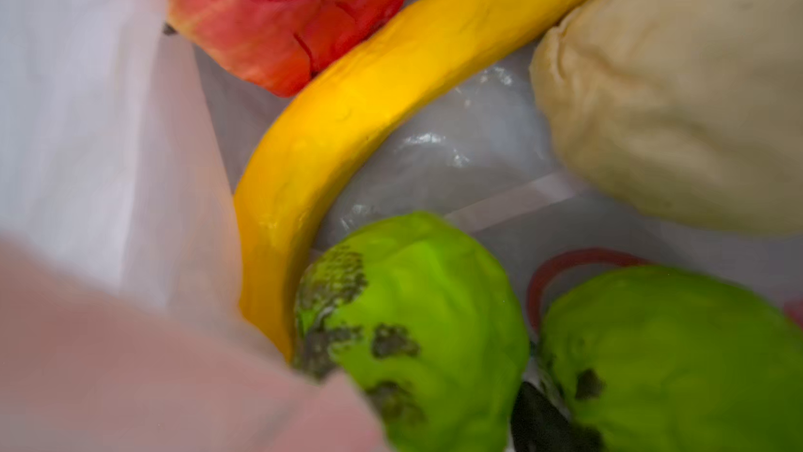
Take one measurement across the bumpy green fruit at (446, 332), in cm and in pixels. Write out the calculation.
Real span ≈ 4.5 cm
Edges: (374, 406), (505, 273)
Span in the image = √((505 - 374)² + (406 - 273)²) = 187 px
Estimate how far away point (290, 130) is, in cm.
9.9
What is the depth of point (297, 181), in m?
0.101
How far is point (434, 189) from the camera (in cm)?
12.6
